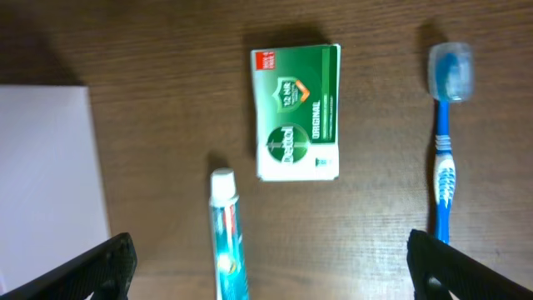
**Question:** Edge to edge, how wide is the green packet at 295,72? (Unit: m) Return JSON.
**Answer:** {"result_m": 0.053}

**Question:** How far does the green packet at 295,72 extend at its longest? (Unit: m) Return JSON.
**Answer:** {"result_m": 0.087}

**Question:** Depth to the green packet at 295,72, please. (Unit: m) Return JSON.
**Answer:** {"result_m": 0.171}

